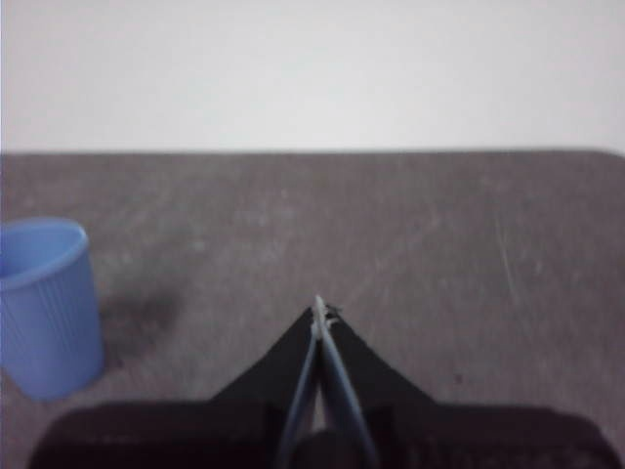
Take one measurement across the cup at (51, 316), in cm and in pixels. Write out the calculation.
Real size ≈ 12.4 cm
Opposite edges: (51, 218), (51, 399)
Apparent size = 399 - 218 = 181 px
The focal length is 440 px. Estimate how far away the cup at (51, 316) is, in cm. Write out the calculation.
Depth = focal length × real size / apparent size = 440 × 12.4 / 181 = 30.1 cm
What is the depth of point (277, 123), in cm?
74.2
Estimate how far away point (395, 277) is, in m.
0.420
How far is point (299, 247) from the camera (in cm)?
47.6
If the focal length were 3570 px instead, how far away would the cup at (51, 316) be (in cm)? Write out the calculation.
Depth = focal length × real size / apparent size = 3570 × 12.4 / 181 = 244.6 cm
